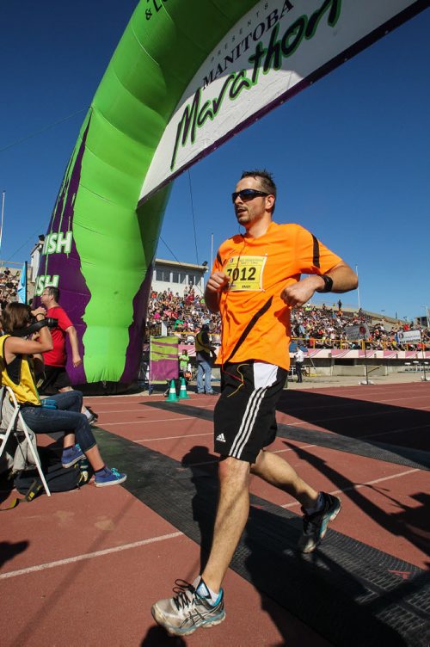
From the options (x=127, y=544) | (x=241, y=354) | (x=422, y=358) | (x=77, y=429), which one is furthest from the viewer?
(x=422, y=358)

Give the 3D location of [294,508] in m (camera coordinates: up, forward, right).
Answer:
(-1.43, 3.09, 0.61)

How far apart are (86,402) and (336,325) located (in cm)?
3140

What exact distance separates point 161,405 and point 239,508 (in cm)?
752

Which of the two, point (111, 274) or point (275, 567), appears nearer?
point (275, 567)

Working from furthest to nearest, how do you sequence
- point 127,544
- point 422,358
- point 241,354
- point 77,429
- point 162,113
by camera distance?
point 422,358
point 162,113
point 77,429
point 127,544
point 241,354

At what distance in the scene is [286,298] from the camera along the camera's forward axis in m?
1.93

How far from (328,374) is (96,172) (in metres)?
17.6

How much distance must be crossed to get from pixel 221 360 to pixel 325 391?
12.2 meters

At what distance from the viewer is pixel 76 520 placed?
2891 millimetres

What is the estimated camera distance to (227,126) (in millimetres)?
6820

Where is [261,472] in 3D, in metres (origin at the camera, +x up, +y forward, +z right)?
(-0.81, 2.17, 0.25)

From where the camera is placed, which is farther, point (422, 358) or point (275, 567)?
point (422, 358)

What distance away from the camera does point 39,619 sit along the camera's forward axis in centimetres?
180

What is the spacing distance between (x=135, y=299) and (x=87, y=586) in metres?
8.57

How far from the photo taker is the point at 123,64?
8.83 m

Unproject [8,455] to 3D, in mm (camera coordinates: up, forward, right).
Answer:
(-1100, 3332, -1724)

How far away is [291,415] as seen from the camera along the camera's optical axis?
795cm

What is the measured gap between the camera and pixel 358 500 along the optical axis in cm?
333

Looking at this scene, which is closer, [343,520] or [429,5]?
[343,520]

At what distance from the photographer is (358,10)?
4746mm

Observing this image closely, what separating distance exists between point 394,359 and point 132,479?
26.2m

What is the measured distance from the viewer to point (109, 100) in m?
9.24
